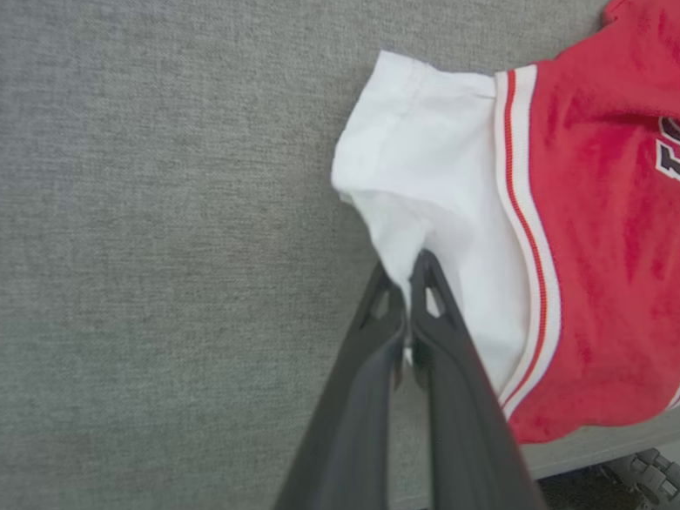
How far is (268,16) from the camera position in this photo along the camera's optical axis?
14.7cm

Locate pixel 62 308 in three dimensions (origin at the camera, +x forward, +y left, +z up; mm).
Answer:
(138, 84, -16)

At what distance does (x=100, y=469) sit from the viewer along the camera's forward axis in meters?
0.145

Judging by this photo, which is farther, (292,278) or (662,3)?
(662,3)

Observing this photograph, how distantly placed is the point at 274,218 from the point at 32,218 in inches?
2.77

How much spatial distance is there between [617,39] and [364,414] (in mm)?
201

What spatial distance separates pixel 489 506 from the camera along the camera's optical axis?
5.4 centimetres

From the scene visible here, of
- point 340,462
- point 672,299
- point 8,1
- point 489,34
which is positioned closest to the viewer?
point 340,462

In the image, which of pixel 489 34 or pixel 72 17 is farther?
pixel 489 34

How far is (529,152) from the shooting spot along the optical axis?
0.531 feet

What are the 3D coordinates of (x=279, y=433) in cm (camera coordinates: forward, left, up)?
(15.7, 2.1, -6.4)

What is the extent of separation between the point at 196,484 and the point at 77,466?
37mm

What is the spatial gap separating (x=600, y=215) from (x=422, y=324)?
139 millimetres

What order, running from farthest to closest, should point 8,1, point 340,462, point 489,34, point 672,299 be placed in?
point 672,299, point 489,34, point 8,1, point 340,462

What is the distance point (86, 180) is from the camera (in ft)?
0.449

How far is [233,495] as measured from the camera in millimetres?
157

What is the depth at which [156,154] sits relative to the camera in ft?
0.462

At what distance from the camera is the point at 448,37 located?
16.2cm

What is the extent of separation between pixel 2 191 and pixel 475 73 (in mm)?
158

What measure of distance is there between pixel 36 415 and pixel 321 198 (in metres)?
0.111

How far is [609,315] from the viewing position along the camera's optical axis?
166 millimetres

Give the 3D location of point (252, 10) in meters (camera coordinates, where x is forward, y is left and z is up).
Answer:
(0.146, 0.030, 0.084)

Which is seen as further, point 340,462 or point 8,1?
point 8,1
